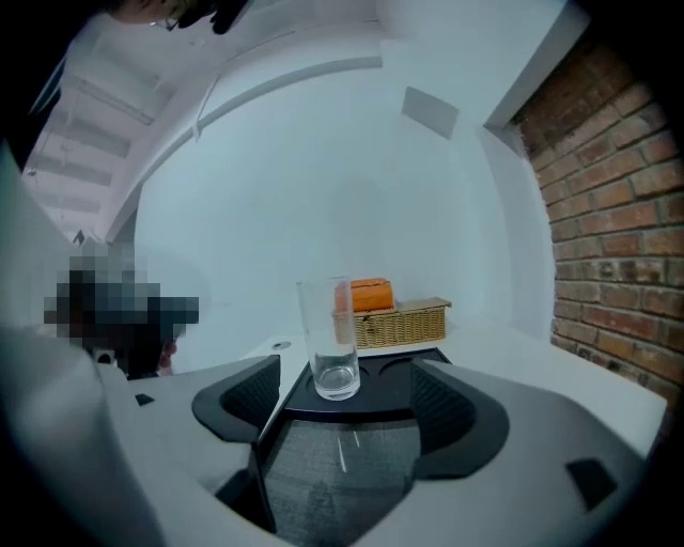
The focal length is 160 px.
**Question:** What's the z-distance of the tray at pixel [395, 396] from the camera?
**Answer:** 14.4 centimetres, roughly.

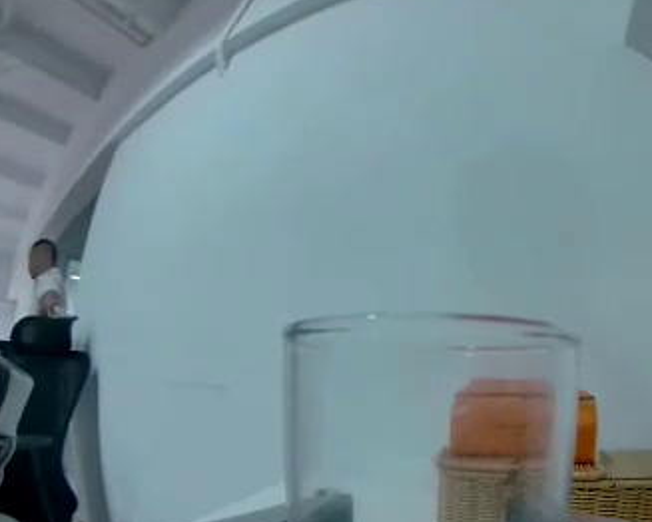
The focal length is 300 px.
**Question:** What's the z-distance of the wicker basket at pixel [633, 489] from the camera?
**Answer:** 11.8 centimetres, roughly.

